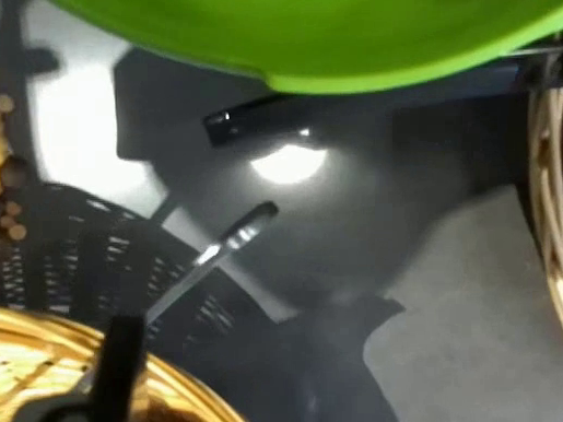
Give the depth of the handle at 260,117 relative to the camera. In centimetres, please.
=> about 25.2 centimetres
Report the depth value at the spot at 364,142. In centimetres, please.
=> about 25.8 centimetres
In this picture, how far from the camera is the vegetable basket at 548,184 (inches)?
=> about 8.4 inches
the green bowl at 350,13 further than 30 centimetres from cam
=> no
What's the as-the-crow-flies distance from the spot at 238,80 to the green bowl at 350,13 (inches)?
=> about 2.1 inches
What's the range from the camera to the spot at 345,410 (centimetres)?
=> about 28.6 centimetres
